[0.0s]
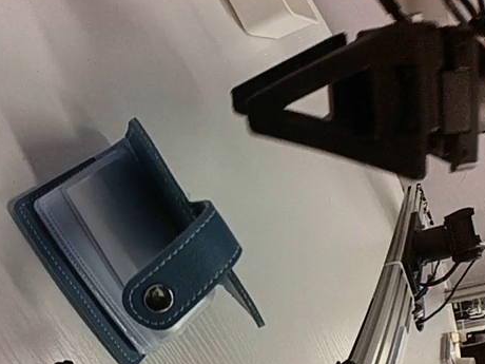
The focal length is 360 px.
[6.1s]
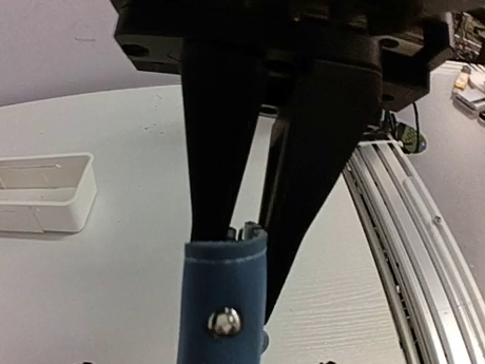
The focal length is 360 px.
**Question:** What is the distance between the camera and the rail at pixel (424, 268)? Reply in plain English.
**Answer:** About 381 mm from the camera.

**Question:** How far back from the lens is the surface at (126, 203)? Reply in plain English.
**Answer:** Looks like 469 mm.

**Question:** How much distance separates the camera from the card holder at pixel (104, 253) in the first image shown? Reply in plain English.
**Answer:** It's roughly 167 mm from the lens.

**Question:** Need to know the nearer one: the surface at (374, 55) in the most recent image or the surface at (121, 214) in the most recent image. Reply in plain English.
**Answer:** The closer one is the surface at (374, 55) in the most recent image.

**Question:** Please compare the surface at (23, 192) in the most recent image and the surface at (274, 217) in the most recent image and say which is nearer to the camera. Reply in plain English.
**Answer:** The surface at (274, 217) in the most recent image, by the look of it.

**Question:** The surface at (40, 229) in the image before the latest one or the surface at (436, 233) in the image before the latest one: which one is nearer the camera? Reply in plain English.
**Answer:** The surface at (40, 229) in the image before the latest one.

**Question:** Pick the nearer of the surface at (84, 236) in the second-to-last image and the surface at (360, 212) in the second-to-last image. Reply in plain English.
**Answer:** The surface at (84, 236) in the second-to-last image is nearer.

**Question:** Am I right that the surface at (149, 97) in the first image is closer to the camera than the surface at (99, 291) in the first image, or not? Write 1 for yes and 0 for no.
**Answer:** 0

